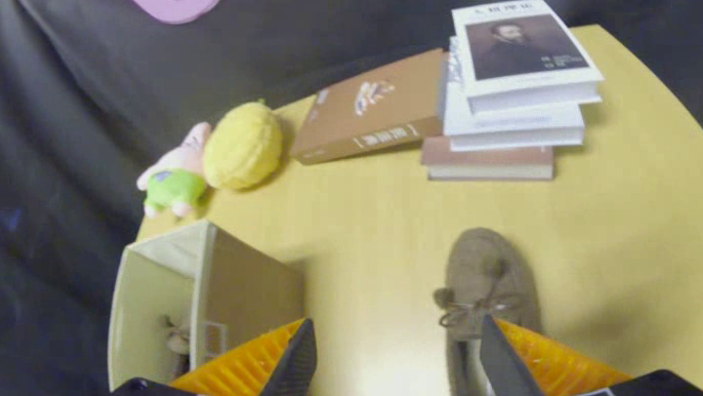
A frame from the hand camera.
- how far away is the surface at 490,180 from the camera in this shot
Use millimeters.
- The surface at 490,180 sits about 407 mm away.
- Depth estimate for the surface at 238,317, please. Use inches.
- It's roughly 13 in from the lens.
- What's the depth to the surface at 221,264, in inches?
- 13 in, roughly.
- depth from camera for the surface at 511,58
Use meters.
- The camera is 0.35 m from the surface at 511,58.
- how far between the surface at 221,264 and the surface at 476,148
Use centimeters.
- Roughly 33 cm.
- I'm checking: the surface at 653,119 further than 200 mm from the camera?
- yep
